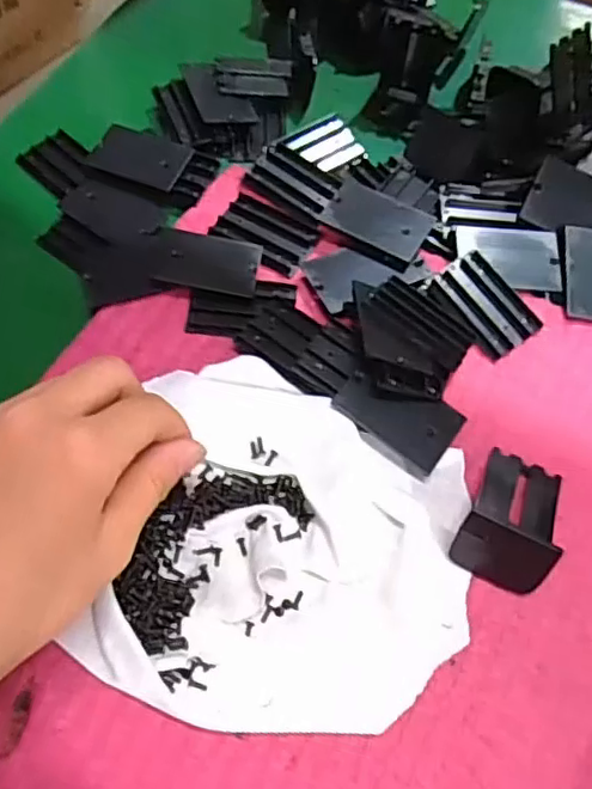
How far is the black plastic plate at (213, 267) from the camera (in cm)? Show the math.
Opposite edges: (153, 248), (258, 269)
Actual span ≈ 5.7 cm
Span in the image = √((258 − 153)² + (269 − 248)²) = 107 px
Focal length ≈ 720 px
Depth = focal length × actual span / span in the image = 720 × 5.7 / 107 = 38.4 cm
